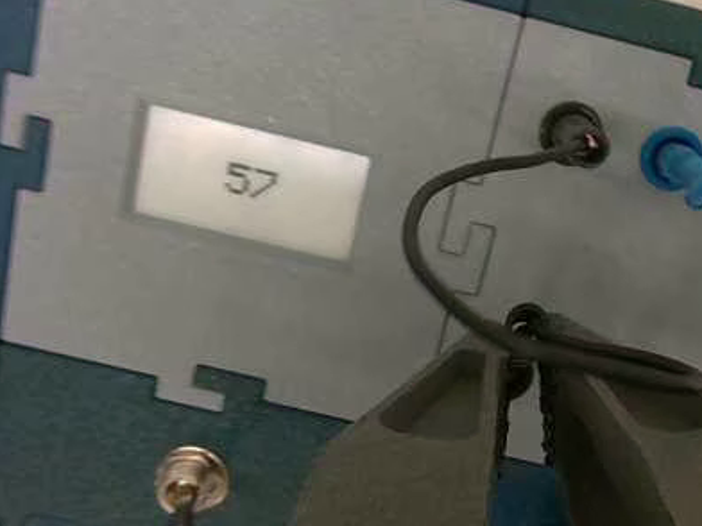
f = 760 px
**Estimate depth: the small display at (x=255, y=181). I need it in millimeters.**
approximately 173 millimeters

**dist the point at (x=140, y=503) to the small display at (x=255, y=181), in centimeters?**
approximately 8.6 centimeters

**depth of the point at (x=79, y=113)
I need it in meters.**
approximately 0.175 meters

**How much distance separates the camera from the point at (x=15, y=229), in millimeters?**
approximately 185 millimeters

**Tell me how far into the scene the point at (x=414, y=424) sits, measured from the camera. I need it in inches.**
approximately 3.6 inches

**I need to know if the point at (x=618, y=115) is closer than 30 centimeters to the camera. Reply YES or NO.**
YES

